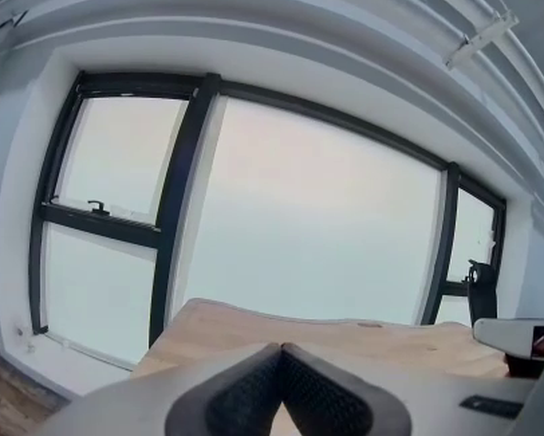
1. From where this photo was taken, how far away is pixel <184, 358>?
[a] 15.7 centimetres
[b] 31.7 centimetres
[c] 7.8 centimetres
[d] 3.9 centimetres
b
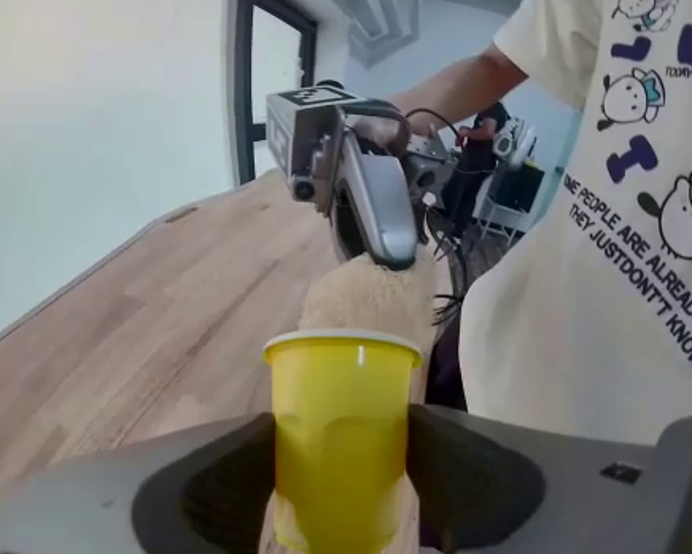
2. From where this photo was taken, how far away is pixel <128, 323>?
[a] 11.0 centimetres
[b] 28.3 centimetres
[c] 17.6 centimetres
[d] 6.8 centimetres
b
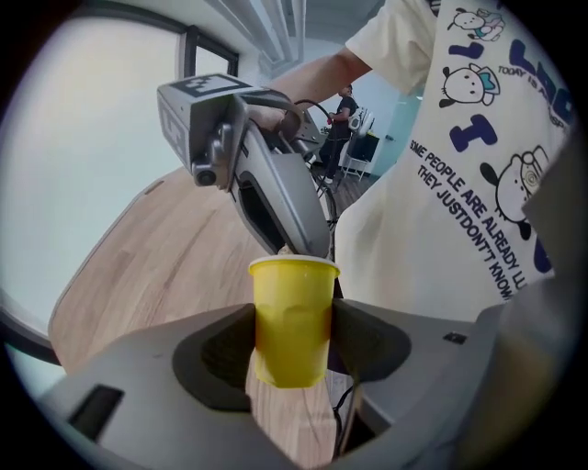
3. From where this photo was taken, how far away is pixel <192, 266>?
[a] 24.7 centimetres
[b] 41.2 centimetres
a
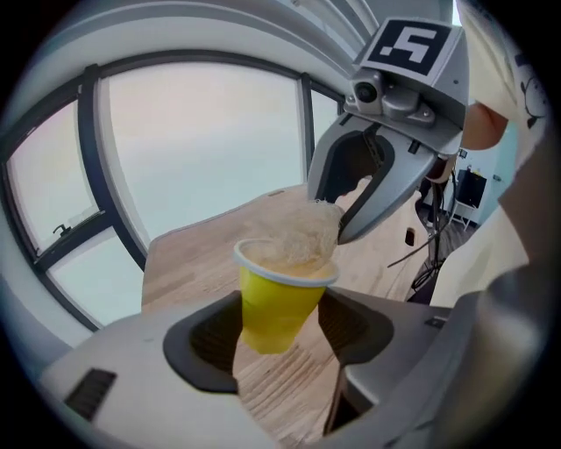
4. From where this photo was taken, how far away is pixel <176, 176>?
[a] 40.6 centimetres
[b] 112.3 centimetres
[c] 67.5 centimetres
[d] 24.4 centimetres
c
